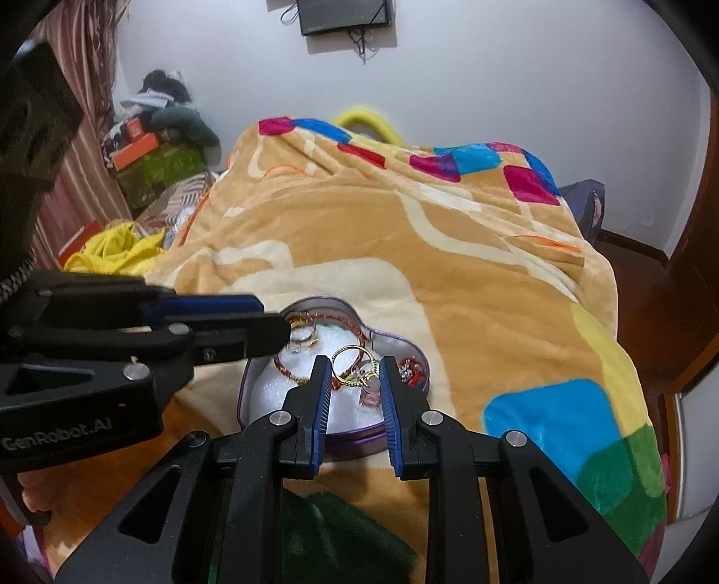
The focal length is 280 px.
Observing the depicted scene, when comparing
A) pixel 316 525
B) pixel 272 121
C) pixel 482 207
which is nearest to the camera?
pixel 316 525

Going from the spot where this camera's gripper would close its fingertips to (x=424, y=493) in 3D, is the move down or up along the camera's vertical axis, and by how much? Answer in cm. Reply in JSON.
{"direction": "down", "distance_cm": 6.1}

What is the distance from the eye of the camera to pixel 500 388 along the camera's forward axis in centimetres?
14.8

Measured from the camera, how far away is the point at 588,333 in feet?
0.530

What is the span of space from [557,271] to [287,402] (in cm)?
33.2

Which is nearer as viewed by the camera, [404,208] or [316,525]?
[316,525]

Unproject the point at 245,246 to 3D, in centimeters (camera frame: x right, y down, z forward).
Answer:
(-10.7, -5.2, 26.7)

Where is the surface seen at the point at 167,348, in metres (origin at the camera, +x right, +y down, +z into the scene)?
(-0.052, 0.015, 0.066)

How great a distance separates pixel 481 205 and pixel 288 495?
1.670 feet

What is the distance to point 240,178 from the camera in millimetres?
500

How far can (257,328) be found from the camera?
0.341ft

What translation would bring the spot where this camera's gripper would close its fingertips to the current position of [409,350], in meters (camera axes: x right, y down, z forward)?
(0.031, -0.007, 0.021)

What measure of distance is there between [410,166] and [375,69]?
32.12 inches

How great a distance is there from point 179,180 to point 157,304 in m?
1.684

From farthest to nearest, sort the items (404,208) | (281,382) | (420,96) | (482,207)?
(420,96), (482,207), (404,208), (281,382)

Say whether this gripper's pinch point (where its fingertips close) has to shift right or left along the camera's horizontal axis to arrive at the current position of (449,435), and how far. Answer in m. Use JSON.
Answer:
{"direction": "right", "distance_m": 0.027}

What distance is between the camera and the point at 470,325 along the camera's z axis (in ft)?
0.599

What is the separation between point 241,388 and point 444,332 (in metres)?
0.134

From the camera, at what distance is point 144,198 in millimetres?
1251

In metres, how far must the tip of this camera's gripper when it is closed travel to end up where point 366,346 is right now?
0.041

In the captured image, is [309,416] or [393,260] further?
[393,260]

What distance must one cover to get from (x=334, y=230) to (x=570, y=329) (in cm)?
22.2

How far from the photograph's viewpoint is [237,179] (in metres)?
0.502

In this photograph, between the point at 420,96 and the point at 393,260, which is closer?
the point at 393,260

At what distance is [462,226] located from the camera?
25.8cm

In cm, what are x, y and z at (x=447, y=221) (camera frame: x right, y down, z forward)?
(9.9, -7.7, 26.2)

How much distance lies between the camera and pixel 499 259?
0.231m
